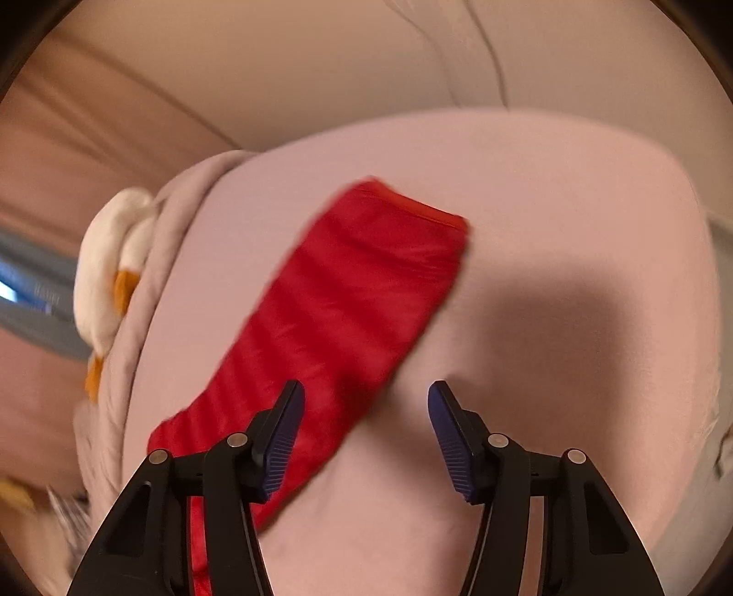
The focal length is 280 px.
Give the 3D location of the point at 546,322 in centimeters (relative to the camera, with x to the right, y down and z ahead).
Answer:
(7.9, 0.3, 10.5)

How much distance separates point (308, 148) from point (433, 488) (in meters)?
0.33

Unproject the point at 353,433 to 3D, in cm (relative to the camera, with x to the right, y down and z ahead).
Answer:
(-0.6, 6.1, 13.9)

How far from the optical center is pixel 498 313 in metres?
0.12

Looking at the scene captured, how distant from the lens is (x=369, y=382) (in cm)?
13.7

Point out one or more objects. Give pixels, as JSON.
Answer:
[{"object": "plush", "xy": [111, 266]}]

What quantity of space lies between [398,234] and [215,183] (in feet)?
1.76

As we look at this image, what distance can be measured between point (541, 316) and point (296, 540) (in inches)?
7.36

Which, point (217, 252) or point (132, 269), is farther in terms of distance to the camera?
point (132, 269)

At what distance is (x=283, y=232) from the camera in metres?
0.24

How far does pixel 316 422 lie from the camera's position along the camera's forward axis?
0.464ft

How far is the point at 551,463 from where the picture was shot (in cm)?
6.1

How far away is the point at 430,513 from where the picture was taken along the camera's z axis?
10.2cm

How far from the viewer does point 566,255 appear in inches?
4.14

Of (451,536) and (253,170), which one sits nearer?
(451,536)

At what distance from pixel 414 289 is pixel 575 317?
0.262 feet

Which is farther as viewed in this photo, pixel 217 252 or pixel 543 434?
pixel 217 252

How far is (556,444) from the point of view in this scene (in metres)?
0.09
